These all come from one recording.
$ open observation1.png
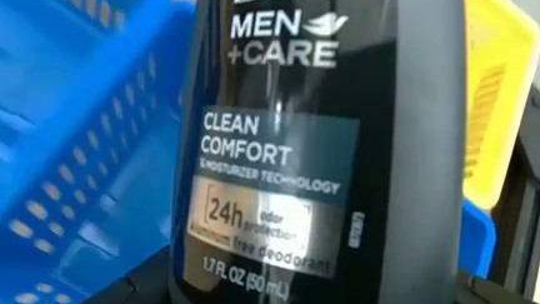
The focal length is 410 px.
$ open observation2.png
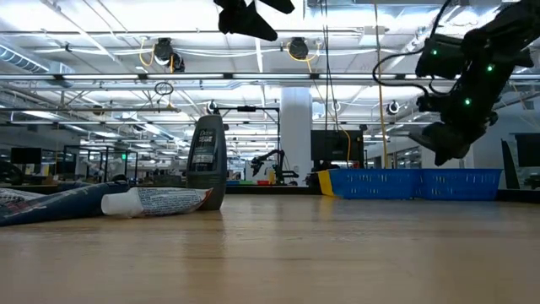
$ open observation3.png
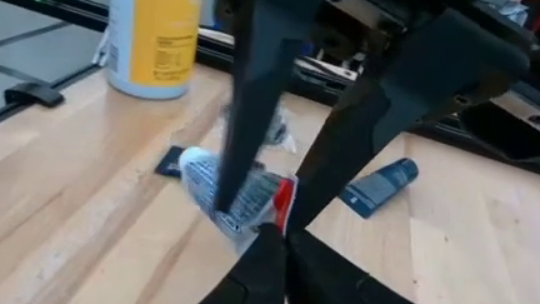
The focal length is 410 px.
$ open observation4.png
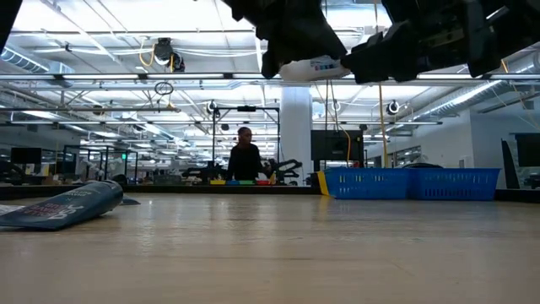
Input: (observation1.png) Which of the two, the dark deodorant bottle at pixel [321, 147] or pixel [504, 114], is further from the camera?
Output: pixel [504, 114]
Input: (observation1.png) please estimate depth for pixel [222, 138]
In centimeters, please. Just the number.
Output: 6.4
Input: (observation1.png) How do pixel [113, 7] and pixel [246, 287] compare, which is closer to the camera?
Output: pixel [246, 287]
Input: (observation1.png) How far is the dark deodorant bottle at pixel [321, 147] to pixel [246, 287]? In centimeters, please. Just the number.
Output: 2.4
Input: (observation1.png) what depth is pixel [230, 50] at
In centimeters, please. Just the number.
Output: 6.4
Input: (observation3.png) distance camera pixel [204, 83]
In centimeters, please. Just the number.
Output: 58.0
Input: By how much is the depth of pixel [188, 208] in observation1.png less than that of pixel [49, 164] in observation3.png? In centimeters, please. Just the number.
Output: 28.7
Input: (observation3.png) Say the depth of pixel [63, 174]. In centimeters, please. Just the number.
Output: 34.8
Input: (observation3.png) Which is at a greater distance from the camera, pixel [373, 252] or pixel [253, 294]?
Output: pixel [373, 252]
